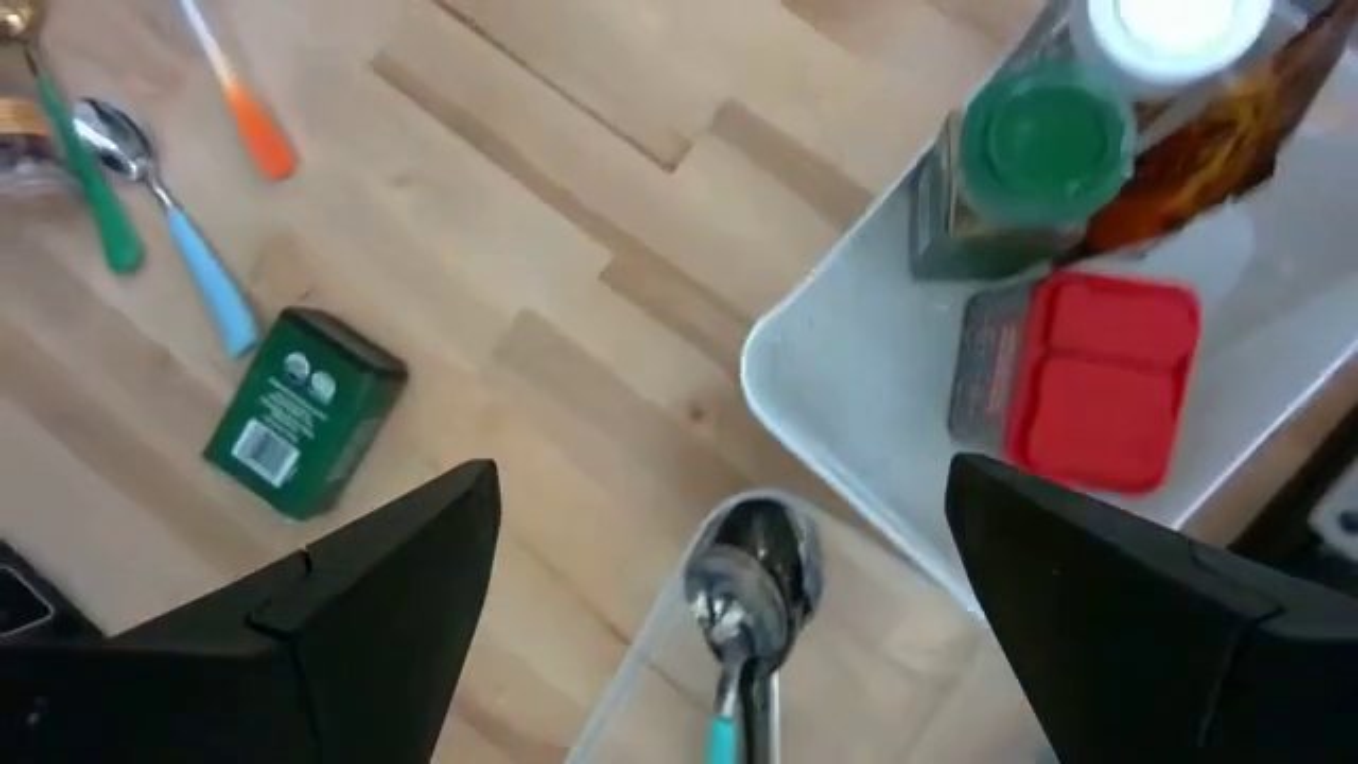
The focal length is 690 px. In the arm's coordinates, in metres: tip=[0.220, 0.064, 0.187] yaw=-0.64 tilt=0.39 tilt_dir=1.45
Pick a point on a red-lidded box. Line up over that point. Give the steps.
Red-lidded box: pixel (1095, 363)
Going straight down, the gripper lands at: (783, 426)
Gap right in the image ≈ 0.093 m
Gap up in the image ≈ 0.022 m
Image right, in the arm's axes = (cos(yaw), sin(yaw)) = (cos(-0.64), sin(-0.64)) = (0.802, -0.597)
Image up, in the arm's axes = (-sin(yaw), cos(yaw)) = (0.597, 0.802)
Move = gap right · image right + gap up · image up = 0.093 · (0.802, -0.597) + 0.022 · (0.597, 0.802) = (0.088, -0.038) m
Goal = tip + move = (0.220, 0.064) + (0.088, -0.038) = (0.308, 0.026) m
Length of the move = √(0.088² + (-0.038)²) = 0.096 m
Lined up before moving (within 0.02 m)? 0.096 ≥ 0.02, so no
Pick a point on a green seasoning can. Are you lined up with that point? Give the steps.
Green seasoning can: pixel (312, 402)
Going straight down, the gripper lands at: (783, 426)
Gap right in the image ≈ -0.208 m
Gap up in the image ≈ 0.005 m
Image right, in the arm's axes = (cos(yaw), sin(yaw)) = (cos(-0.64), sin(-0.64)) = (0.802, -0.597)
Image up, in the arm's axes = (-sin(yaw), cos(yaw)) = (0.597, 0.802)
Move = gap right · image right + gap up · image up = -0.208 · (0.802, -0.597) + 0.005 · (0.597, 0.802) = (-0.164, 0.128) m
Goal = tip + move = (0.220, 0.064) + (-0.164, 0.128) = (0.056, 0.192) m
Length of the move = √((-0.164)² + 0.128²) = 0.208 m
Lined up (within 0.02 m)? 0.208 ≥ 0.02, so no
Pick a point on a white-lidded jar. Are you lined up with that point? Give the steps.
White-lidded jar: pixel (1157, 43)
Going straight down, the gripper lands at: (783, 426)
Gap right in the image ≈ 0.098 m
Gap up in the image ≈ 0.106 m
Image right, in the arm's axes = (cos(yaw), sin(yaw)) = (cos(-0.64), sin(-0.64)) = (0.802, -0.597)
Image up, in the arm's axes = (-sin(yaw), cos(yaw)) = (0.597, 0.802)
Move = gap right · image right + gap up · image up = 0.098 · (0.802, -0.597) + 0.106 · (0.597, 0.802) = (0.142, 0.027) m
Goal = tip + move = (0.220, 0.064) + (0.142, 0.027) = (0.362, 0.091) m
Length of the move = √(0.142² + 0.027²) = 0.145 m
Lined up (within 0.02 m)? 0.145 ≥ 0.02, so no
